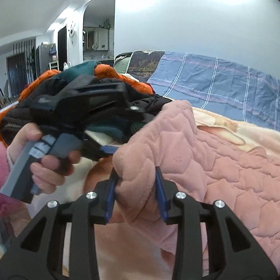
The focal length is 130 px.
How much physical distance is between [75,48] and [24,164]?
3673 mm

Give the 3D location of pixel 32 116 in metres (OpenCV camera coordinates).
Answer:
(-0.129, -0.029, 0.122)

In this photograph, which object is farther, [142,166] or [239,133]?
[239,133]

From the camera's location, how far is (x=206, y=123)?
516 millimetres

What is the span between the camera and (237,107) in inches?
28.53

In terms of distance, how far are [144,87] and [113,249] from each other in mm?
627

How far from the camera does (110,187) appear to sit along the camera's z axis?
0.089m

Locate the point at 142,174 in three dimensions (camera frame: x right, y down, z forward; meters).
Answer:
(0.002, 0.026, 0.100)

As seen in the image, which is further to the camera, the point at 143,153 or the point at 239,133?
the point at 239,133

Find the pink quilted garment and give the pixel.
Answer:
(231, 172)

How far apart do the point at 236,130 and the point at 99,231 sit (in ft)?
1.862

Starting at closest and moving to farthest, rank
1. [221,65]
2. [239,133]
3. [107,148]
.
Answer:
[107,148]
[239,133]
[221,65]

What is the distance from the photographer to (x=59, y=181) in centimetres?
13.5

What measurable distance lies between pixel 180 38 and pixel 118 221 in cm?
150.9

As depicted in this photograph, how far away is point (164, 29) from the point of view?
109.2 centimetres

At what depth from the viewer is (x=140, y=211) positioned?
0.320 feet

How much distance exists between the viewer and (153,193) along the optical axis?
99 mm

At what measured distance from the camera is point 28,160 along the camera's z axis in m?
0.111
